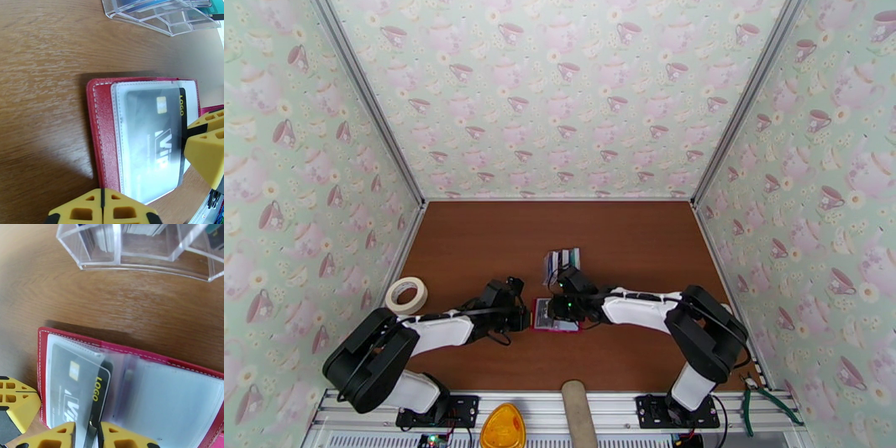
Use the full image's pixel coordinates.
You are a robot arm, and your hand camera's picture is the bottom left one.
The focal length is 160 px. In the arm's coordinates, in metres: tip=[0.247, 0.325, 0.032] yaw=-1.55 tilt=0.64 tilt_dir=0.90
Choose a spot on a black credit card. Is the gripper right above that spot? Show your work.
Black credit card: at (73, 390)
Going straight down, the gripper lands at: (100, 419)
Gap right in the picture ≈ -0.024 m
Gap up in the picture ≈ 0.015 m
Picture right, in the arm's axes = (cos(yaw), sin(yaw)) = (cos(-1.55), sin(-1.55)) = (0.021, -1.000)
Picture up, in the arm's axes = (-sin(yaw), cos(yaw)) = (1.000, 0.021)
Move = gap right × picture right + gap up × picture up = -0.024 × (0.021, -1.000) + 0.015 × (1.000, 0.021) = (0.014, 0.024) m
Target = tip + move = (0.247, 0.325) + (0.014, 0.024) = (0.261, 0.349) m
Distance to move = √(0.014² + 0.024²) = 0.028 m
Lined up (within 0.02 m)? 0.028 ≥ 0.02, so no
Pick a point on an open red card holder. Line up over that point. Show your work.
Open red card holder: at (42, 378)
Going straight down, the gripper lands at: (100, 419)
Gap right in the picture ≈ -0.062 m
Gap up in the picture ≈ 0.016 m
Picture right, in the arm's axes = (cos(yaw), sin(yaw)) = (cos(-1.55), sin(-1.55)) = (0.021, -1.000)
Picture up, in the arm's axes = (-sin(yaw), cos(yaw)) = (1.000, 0.021)
Move = gap right × picture right + gap up × picture up = -0.062 × (0.021, -1.000) + 0.016 × (1.000, 0.021) = (0.015, 0.062) m
Target = tip + move = (0.247, 0.325) + (0.015, 0.062) = (0.262, 0.387) m
Distance to move = √(0.015² + 0.062²) = 0.064 m
Lined up before the move (within 0.02 m)? 0.064 ≥ 0.02, so no
